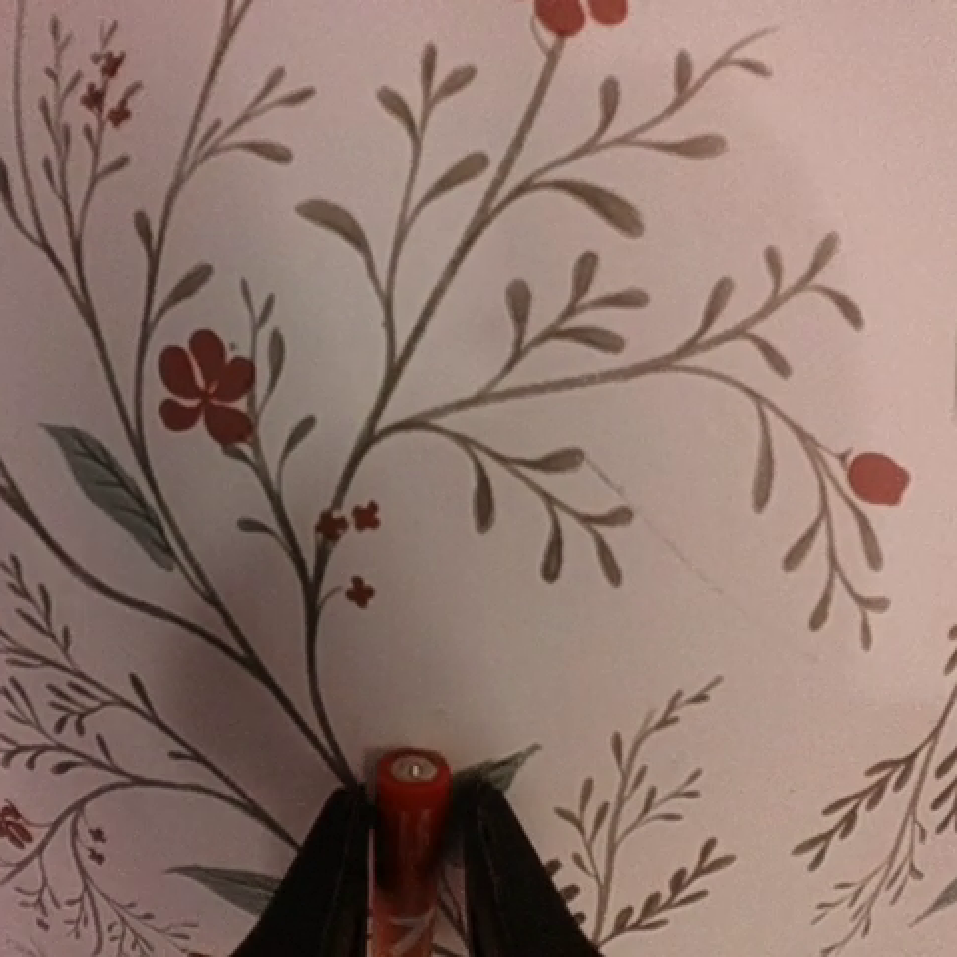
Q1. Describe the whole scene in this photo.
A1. A pale pinkish surface is covered with a printed pattern of brown branching stems, small leaves and red flowers. At the bottom, two dark gripper fingers sit on either side of a red cylindrical object with a pale, round end.

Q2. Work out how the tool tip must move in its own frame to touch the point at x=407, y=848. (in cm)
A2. The fingertips need to go 0.1cm left, 0.3cm down and 0.3cm back.

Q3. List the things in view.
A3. In view are a red cylindrical object, two dark gripper fingers and a pale surface with a botanical print.

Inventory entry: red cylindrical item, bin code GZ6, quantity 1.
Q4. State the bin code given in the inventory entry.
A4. The bin code is GZ6.

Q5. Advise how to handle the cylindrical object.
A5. Grip it gently by its sides.

